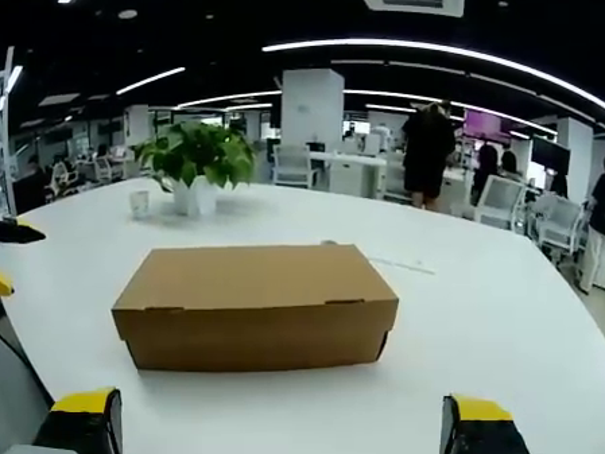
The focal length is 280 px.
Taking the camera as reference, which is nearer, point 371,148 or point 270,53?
point 270,53

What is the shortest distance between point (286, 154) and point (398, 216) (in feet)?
9.010

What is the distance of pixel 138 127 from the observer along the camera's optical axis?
5.274 metres

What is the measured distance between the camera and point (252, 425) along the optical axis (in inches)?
8.45

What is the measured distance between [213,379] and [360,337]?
0.168 meters

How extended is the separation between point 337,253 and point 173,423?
0.289 meters

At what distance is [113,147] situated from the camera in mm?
5100

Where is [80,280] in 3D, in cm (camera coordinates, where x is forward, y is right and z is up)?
(42.9, -43.6, -9.3)

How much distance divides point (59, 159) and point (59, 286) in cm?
625.3

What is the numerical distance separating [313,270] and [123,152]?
19.761 ft

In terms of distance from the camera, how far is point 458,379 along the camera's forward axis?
271 mm

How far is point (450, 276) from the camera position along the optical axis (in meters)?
0.535

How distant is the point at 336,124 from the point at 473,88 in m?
3.310

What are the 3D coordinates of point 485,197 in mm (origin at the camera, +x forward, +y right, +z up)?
(2150, 1622, 310)

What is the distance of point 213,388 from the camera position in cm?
25.3

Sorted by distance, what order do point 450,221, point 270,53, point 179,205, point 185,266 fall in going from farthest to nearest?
point 270,53
point 450,221
point 179,205
point 185,266

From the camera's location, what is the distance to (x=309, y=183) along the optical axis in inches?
137.41

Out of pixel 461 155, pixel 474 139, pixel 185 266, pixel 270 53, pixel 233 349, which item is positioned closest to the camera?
pixel 233 349

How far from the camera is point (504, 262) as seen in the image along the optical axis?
2.078 feet

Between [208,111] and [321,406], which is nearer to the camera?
[321,406]

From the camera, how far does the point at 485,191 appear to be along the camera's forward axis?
2127mm

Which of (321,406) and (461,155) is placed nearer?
(321,406)

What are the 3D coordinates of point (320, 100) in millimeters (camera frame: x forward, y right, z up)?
(5509, 396, 2638)
